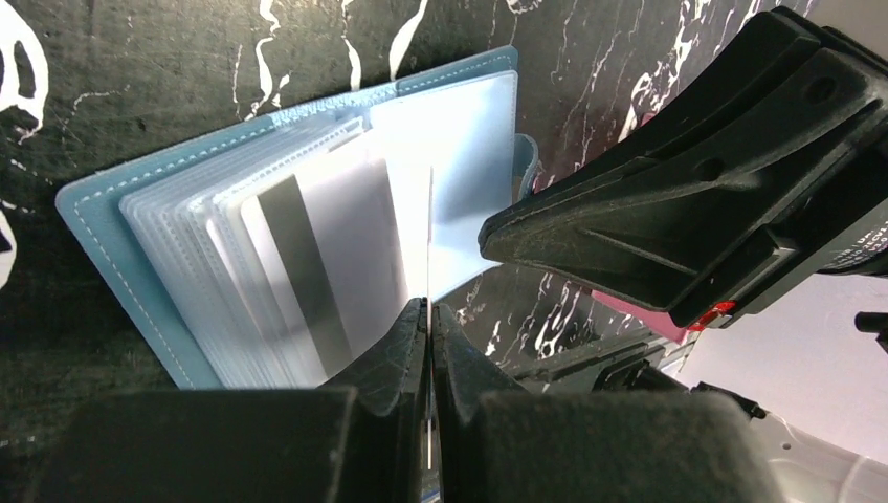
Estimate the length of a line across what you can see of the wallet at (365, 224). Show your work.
Real size: about 17.2 cm
Edge pixels: (124, 306), (534, 167)
Size in pixels = sqrt((534 - 124)^2 + (306 - 167)^2) = 433 px
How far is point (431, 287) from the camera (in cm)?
21.0
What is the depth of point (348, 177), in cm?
13.5
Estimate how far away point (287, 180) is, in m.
0.118
